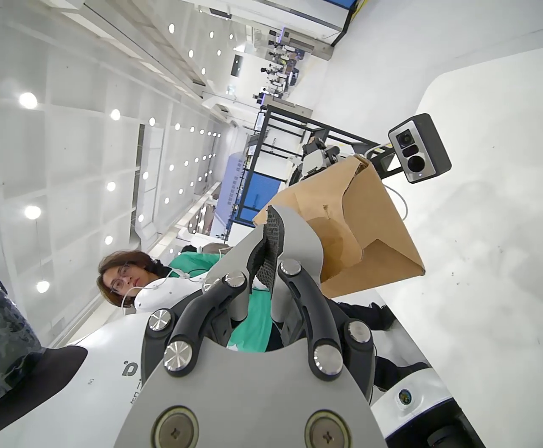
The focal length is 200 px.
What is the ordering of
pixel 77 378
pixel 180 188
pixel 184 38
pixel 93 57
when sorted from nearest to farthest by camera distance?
1. pixel 77 378
2. pixel 93 57
3. pixel 184 38
4. pixel 180 188

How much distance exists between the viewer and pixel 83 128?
124.24 inches

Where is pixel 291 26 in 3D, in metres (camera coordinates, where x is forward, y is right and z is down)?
(3.297, 0.498, -3.306)

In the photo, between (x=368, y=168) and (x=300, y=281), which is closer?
(x=300, y=281)

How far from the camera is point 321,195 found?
0.146 meters

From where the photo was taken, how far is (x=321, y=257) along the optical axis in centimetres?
10.0

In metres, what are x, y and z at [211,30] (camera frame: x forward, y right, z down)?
(4.655, -1.238, -4.561)

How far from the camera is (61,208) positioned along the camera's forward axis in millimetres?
3101

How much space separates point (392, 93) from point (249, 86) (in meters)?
4.579

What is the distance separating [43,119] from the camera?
259.9 centimetres

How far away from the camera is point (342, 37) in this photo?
3217mm

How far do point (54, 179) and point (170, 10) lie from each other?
3.726 meters

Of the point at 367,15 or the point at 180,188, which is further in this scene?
the point at 180,188

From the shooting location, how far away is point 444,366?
1.104 feet

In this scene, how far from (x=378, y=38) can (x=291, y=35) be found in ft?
6.532

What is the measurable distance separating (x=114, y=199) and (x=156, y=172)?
3.832 feet

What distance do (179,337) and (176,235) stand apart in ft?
18.675

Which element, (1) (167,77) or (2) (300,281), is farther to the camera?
(1) (167,77)

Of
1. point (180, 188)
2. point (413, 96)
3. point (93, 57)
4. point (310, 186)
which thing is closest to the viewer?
point (310, 186)

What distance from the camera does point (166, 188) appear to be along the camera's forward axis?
5333 mm

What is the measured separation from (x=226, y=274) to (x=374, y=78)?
276.5 centimetres

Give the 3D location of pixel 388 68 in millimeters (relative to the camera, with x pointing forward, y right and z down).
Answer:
(1847, 1216, -1463)

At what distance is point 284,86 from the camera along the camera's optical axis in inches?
196.96
